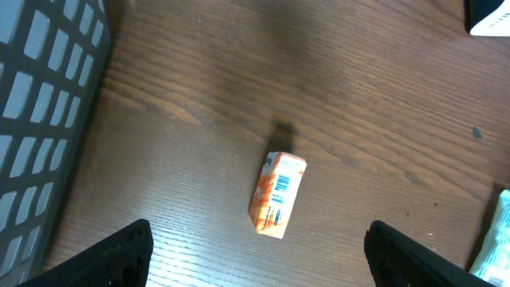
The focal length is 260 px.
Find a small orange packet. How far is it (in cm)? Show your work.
Location: (284, 167)
Opposite edges: (262, 233), (288, 154)
Size in the image = √((288 − 262)² + (233 − 154)²) = 83 px
Physical size ≈ 7.4 cm
Distance = focal length × physical size / size in the image = 260 × 7.4 / 83 = 23.2 cm
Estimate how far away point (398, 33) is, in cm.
31.2
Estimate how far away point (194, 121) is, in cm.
27.4
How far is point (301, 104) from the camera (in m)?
0.29
